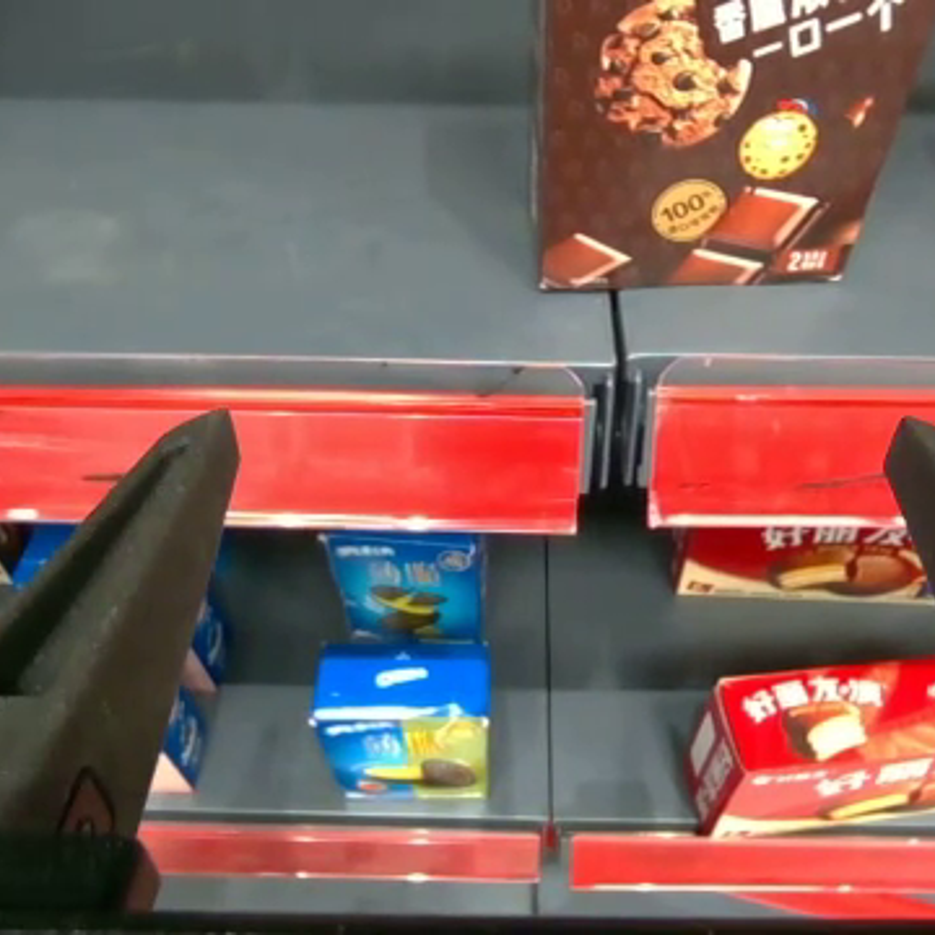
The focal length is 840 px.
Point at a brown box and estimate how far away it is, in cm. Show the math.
Pixel: (723, 102)
Edges: (538, 144), (889, 144)
Span in the image = 889 − 538 = 351 px
True span ≈ 9.6 cm
Depth = focal length × true span ÷ span in the image = 840 × 9.6 ÷ 351 = 23.0 cm
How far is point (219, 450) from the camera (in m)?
0.113
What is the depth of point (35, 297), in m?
0.257
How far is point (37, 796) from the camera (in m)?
0.068
